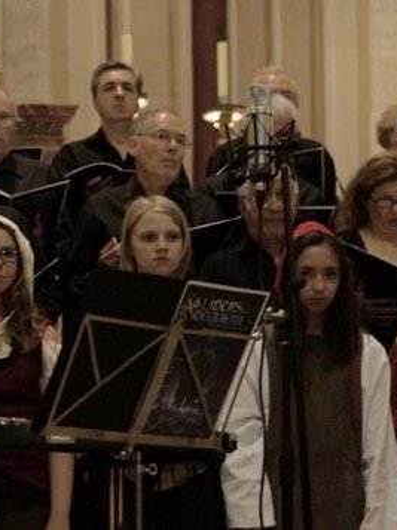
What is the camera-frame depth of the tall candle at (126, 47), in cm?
1362.4
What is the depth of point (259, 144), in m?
7.416
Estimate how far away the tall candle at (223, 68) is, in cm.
1432.7
